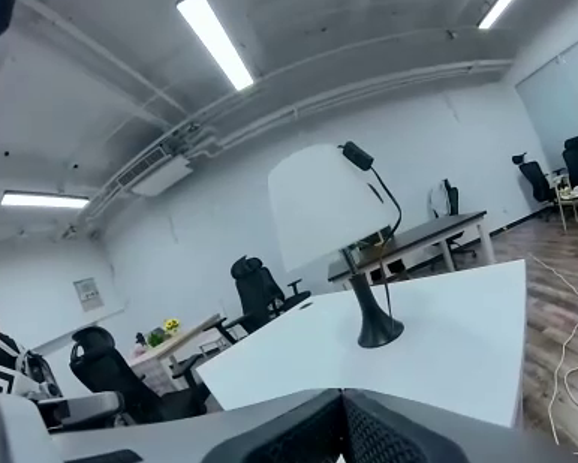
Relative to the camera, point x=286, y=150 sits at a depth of 373 cm.
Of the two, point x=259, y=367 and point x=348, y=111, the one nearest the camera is point x=259, y=367.
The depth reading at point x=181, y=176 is 391 cm.
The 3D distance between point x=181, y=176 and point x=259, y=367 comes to 403 cm.
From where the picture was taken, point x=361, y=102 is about 351 cm away.
